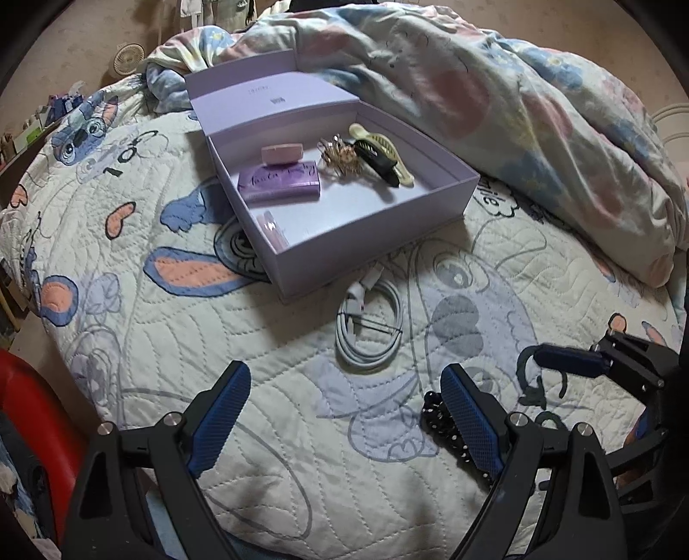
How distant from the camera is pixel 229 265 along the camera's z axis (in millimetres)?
221

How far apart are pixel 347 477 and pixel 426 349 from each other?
4.39 inches

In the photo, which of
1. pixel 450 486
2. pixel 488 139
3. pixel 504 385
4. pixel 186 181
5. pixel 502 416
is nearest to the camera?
pixel 502 416

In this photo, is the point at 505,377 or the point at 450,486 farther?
the point at 505,377

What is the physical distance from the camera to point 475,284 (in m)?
0.234

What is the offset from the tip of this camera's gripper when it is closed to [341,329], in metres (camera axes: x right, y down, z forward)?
(-0.001, -0.008, 0.056)

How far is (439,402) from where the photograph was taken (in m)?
0.161

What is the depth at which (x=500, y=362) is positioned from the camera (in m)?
0.192

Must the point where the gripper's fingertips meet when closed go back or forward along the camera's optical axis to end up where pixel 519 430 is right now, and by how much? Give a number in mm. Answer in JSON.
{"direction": "back", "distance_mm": 70}

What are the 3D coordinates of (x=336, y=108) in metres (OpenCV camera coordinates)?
(-0.010, -0.258, 0.309)

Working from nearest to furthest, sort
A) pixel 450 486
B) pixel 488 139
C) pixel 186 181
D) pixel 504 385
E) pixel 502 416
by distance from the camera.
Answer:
pixel 502 416, pixel 450 486, pixel 504 385, pixel 186 181, pixel 488 139

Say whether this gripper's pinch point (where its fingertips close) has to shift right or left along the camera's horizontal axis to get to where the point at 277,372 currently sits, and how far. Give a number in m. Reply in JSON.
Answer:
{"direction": "left", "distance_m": 0.046}

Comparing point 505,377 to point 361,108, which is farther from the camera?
point 361,108

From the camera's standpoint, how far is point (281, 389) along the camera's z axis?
0.555ft

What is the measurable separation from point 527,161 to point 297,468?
0.453 meters

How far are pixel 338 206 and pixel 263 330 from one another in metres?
0.148

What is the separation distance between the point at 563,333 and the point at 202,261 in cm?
37.8

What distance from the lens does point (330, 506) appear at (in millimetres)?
121

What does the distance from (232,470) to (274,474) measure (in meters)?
0.027

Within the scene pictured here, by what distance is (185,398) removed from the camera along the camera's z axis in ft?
0.484

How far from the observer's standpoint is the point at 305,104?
0.290 m

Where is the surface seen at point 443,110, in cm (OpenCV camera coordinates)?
(15.4, -27.6, 31.5)

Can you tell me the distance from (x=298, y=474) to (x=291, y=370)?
0.073 metres

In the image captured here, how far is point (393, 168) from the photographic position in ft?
0.926

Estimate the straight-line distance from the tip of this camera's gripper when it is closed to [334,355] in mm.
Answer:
58

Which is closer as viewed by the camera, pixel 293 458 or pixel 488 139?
pixel 293 458

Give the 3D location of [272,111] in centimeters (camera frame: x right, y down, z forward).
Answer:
(-9.1, -23.1, 27.4)
